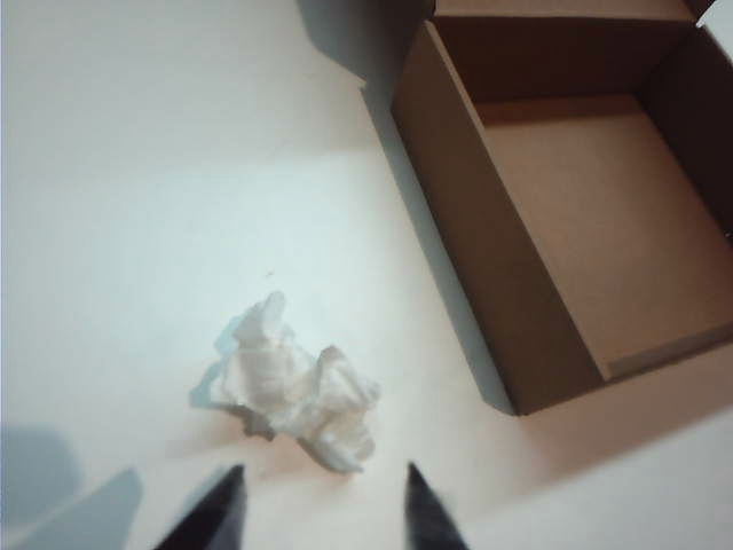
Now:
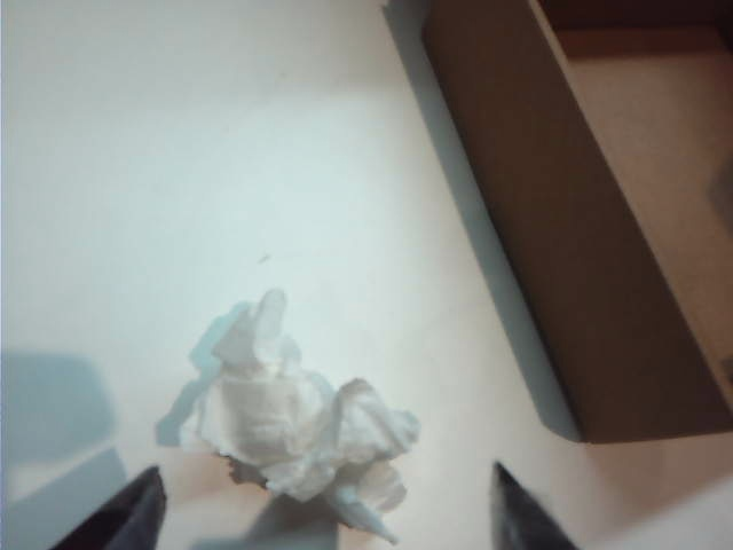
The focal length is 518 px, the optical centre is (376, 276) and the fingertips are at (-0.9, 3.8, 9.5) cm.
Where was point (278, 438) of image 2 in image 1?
[278, 389]
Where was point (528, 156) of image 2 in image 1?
[465, 197]
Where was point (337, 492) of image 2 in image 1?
[321, 436]
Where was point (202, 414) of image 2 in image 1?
[225, 374]
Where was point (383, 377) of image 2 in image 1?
[358, 359]
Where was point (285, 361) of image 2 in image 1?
[284, 337]
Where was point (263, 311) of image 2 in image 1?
[269, 305]
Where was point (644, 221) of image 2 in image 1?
[542, 247]
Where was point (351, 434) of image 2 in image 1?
[329, 388]
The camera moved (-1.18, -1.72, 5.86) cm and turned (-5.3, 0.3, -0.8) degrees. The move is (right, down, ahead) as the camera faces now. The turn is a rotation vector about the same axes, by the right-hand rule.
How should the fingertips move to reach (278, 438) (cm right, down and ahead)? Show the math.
In image 1: (278, 389)
Lens distortion: small
Corrected for the turn = (278, 389) rotated by (5.3, -0.3, 0.8) degrees = (276, 338)
Parallax in y = 338 − 438 = -100 px
Pixels from centre = 338 − 276 = 62 px
Depth = (focal length × move down − pixels from centre × move ahead) / parallax = (518 × (-1.72) − 62 × 5.86) / (-100) = (-890.96 − 363.32) / (-100) = -1254.28 / (-100) = 12.5 cm
Right of the camera = (x − centre x) × depth / focal length = (278 − 376) × 12.5 / 518 = -2.4 cm
Down from the camera = (y − centre y) × depth / focal length = (438 − 276) × 12.5 / 518 = 3.9 cm
From the fingertips = (right, down, depth) − fingertips = (-2.4, 3.9, 12.5) − (-0.9, 3.8, 9.5) = (-1.5, 0.1, 3.0) cm
Between the fingers? no
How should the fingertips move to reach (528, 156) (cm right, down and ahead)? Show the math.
In image 1: (465, 197)
Lens distortion: small
Corrected for the turn = (465, 197) rotated by (5.3, -0.3, 0.8) degrees = (465, 148)
Parallax in x = 465 − 528 = -63 px
Pixels from centre = 465 − 376 = 89 px
Depth = (focal length × move right − pixels from centre × move ahead) / parallax = (518 × (-1.18) − 89 × 5.86) / (-63) = (-611.24 − 521.54) / (-63) = -1132.78 / (-63) = 18.0 cm
Right of the camera = (x − centre x) × depth / focal length = (528 − 376) × 18.0 / 518 = 5.3 cm
Down from the camera = (y − centre y) × depth / focal length = (156 − 276) × 18.0 / 518 = -4.2 cm
From the fingertips = (right, down, depth) − fingertips = (5.3, -4.2, 18.0) − (-0.9, 3.8, 9.5) = (6.2, -8.0, 8.5) cm
Between the fingers? no
